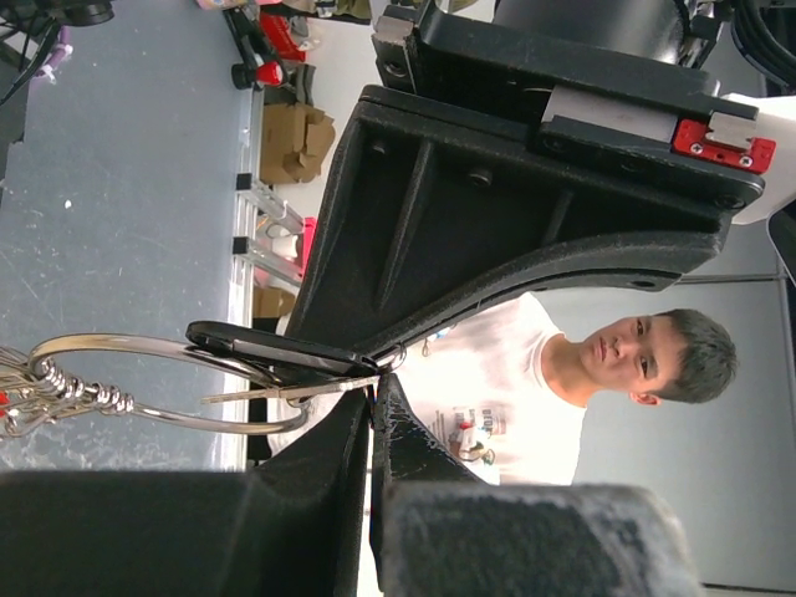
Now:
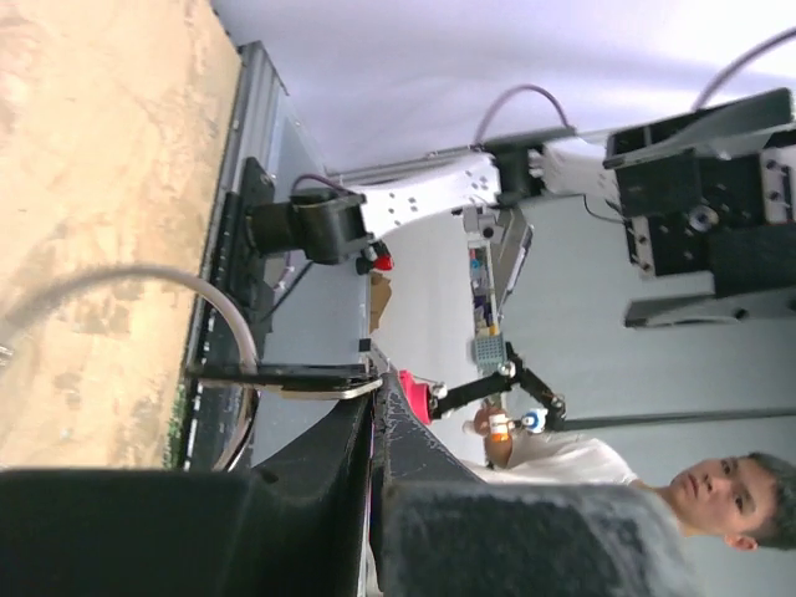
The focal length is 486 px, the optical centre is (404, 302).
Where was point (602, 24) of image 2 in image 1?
out of view
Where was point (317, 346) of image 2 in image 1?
[149, 175]
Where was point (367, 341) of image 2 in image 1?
[247, 176]
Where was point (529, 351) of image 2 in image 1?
hidden
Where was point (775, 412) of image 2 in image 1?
[715, 281]
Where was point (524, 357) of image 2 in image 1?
hidden
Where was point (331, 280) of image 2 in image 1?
[179, 87]
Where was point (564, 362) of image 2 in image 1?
hidden
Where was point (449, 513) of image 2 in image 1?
on the gripper
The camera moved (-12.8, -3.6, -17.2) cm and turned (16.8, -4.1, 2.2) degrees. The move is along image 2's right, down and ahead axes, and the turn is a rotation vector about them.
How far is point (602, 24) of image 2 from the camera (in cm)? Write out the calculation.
Same point in image 1: out of view, so can't triangulate
Depth by eye ≈ 67.4 cm
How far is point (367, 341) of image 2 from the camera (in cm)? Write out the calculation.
Same point in image 1: (247, 176)
Lens distortion: small
With the camera's turn undone = (247, 176) rotated by (-16.8, 4.1, -2.2) degrees = (287, 327)
Shift in x = 287 − 367 = -80 px
Pixels from centre = 287 − 404 = -117 px
Depth = (focal length × move right − pixels from centre × move ahead) / shift = (486 × (-12.8) − (-117) × (-17.2)) / (-80) = (-6220.8 − 2012.4) / (-80) = -8233.2 / (-80) = 102.9 cm
